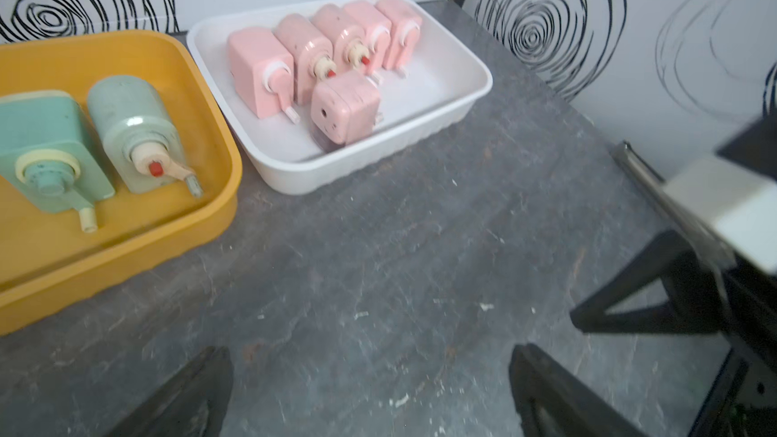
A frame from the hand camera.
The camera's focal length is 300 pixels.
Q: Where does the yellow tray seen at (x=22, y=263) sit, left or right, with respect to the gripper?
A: For the yellow tray seen at (x=22, y=263), it's left.
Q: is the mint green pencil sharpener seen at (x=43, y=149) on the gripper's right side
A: no
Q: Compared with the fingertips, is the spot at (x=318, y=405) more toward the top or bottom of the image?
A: The spot at (x=318, y=405) is closer to the bottom edge than the fingertips.
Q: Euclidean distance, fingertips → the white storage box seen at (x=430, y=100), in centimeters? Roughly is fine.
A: Something like 44 centimeters.
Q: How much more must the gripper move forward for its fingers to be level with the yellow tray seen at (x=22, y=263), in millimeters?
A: About 136 millimeters, forward only.
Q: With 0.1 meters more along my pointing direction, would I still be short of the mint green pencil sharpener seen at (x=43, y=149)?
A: yes
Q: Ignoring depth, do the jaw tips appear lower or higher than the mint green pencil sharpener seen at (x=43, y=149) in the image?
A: In the image, the jaw tips appear lower than the mint green pencil sharpener seen at (x=43, y=149).
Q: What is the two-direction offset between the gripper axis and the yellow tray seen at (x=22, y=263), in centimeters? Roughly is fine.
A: It's 29 centimeters left and 8 centimeters down.
